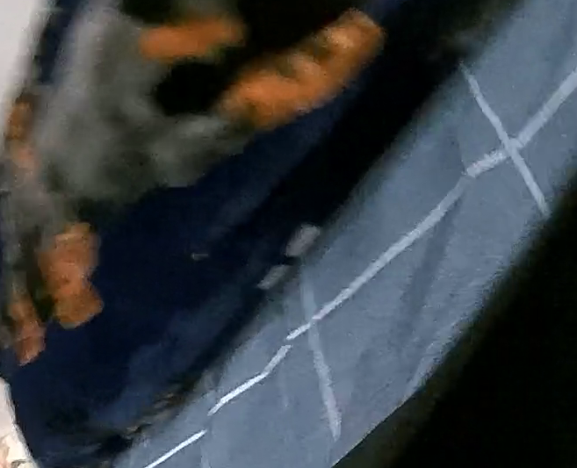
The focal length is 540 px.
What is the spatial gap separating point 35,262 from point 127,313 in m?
0.092

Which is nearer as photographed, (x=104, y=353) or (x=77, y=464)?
(x=104, y=353)

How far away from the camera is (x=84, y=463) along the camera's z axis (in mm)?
433

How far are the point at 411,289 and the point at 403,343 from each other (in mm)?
22

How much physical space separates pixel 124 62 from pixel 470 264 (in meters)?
0.161

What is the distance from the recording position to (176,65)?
20.1 cm

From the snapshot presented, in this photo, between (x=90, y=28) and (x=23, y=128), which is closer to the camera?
(x=90, y=28)

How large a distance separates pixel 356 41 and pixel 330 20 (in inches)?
0.47

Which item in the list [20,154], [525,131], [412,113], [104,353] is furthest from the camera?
[20,154]

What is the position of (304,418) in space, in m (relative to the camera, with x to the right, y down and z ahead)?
(0.008, 0.087, 0.247)

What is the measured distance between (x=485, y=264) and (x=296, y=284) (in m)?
0.117

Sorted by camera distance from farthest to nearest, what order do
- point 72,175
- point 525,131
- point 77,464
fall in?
point 77,464, point 72,175, point 525,131

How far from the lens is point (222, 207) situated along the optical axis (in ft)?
0.739

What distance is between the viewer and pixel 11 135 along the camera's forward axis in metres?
0.356

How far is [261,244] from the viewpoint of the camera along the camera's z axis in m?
0.240

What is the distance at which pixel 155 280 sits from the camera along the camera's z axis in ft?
0.839

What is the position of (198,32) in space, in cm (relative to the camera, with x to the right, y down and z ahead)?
(-3.3, -7.7, 19.3)

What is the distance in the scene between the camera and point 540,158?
17.4cm

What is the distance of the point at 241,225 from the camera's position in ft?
0.754

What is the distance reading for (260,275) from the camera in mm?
261

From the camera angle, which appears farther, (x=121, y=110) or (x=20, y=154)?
(x=20, y=154)

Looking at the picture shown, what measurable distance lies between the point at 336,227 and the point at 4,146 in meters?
0.267

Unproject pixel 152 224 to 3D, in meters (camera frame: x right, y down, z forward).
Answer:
(-0.060, -0.006, 0.238)
